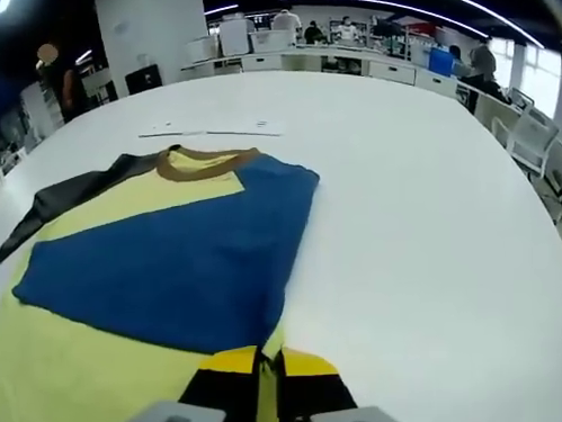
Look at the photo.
Question: How much farther than the yellow garment at x=83, y=343 is the table at x=433, y=242 from the camera in inches?
Answer: 2.6

Question: How much farther than the blue sleeve at x=179, y=253 is pixel x=363, y=95 from the camera in inches?
Answer: 13.7

Question: How much farther than pixel x=335, y=275 is pixel x=347, y=235 from the camera in inches?
Answer: 1.0

Question: How much farther than pixel x=114, y=340 is pixel x=192, y=61 from the camera in inches?
Answer: 77.1

Question: the depth at pixel x=257, y=296 in inches?
Answer: 5.1

